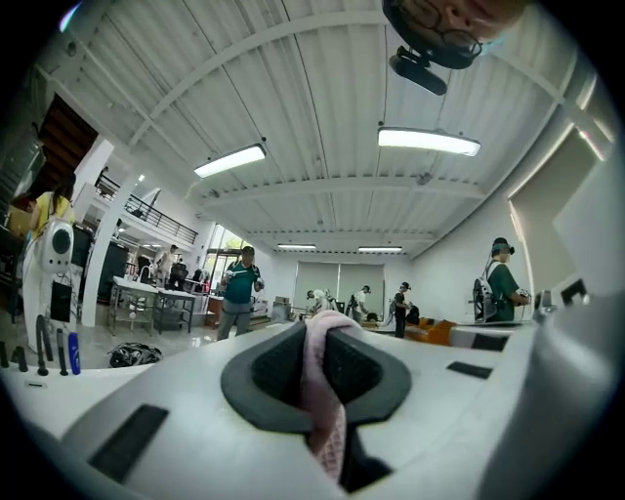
<question>Tell me if point (276, 220) is beyond 4.8 meters from the camera. Write 1 for yes and 0 for no.</question>
<answer>0</answer>
<question>Estimate depth: point (437, 174). (Unit: meters) Digits only.</question>
<answer>1.68</answer>
<question>what is distance of point (289, 190) to the camera
(Unit: meters) Digits only.</question>
<answer>2.30</answer>
<question>How far apart, point to point, are point (289, 190) and point (437, 174)? (Unit: meters) Digits only.</question>
<answer>2.36</answer>
<question>Would you say point (253, 191) lies more than 1 meter from where the camera is? Write 1 for yes and 0 for no.</question>
<answer>1</answer>
<question>Please verify whether the lens is less than 6 meters from point (216, 221). Write 1 for yes and 0 for no.</question>
<answer>1</answer>
<question>Find the depth of point (423, 214). (Unit: meters) Digits only.</question>
<answer>2.69</answer>
<question>Distance of point (276, 220) relative to point (423, 214)? (Unit: meters) Digits only.</question>
<answer>3.49</answer>
